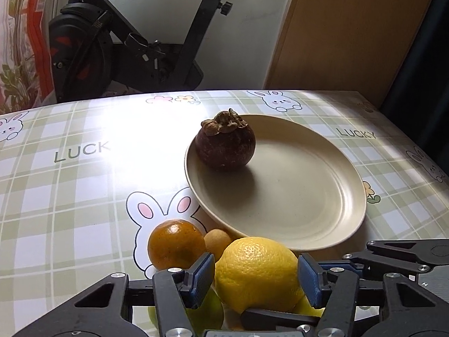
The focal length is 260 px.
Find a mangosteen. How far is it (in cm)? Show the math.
Location: (224, 140)
Opposite edges: (198, 157), (251, 128)
Size in pixels = √((251 − 198)² + (157 − 128)²) = 60 px
Real size ≈ 5.7 cm
Depth = focal length × real size ÷ size in pixels = 260 × 5.7 ÷ 60 = 24.7 cm
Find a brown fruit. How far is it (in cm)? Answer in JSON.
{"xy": [176, 244], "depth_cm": 16.0}
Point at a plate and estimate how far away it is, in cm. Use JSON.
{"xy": [299, 193], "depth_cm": 26.6}
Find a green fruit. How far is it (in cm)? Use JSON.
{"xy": [209, 315], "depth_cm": 13.8}
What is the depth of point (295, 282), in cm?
15.3
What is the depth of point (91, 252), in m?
0.17
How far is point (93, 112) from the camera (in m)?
0.29
